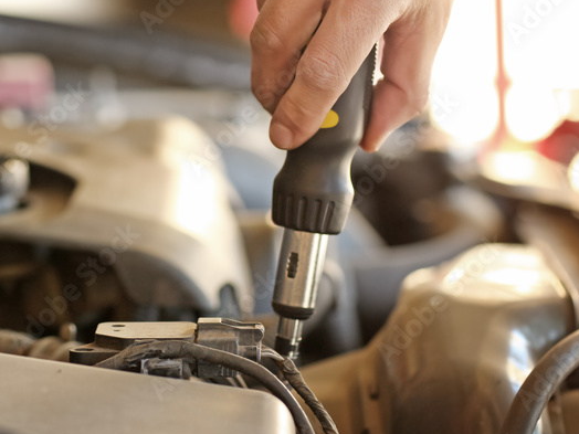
The depth of the screwdriver is 511 mm.
Along the camera's viewing axis, the point at x=419, y=374 is 521 mm out.
The Euclidean distance from the point at x=217, y=299 to the screwdriver @ x=315, y=204 measures 80 mm.
From the lens, the point at x=217, y=299 is about 558 mm away.
Given the point at x=195, y=282 and the point at x=157, y=348, the farther one from the lens is the point at x=195, y=282.
The estimated distance from the point at x=419, y=374 to the point at x=195, y=282 is 114 mm.
